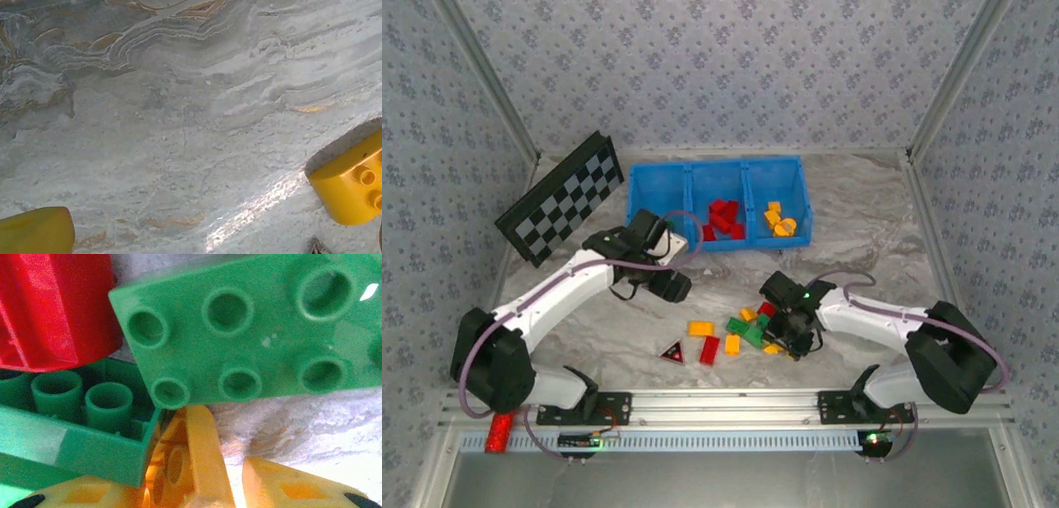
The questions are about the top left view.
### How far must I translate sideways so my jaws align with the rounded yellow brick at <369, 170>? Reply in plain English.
Compared with the fingertips, the rounded yellow brick at <369, 170> sits off to the side by 0.07 m right.

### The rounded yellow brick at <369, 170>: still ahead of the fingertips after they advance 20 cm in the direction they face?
Nope

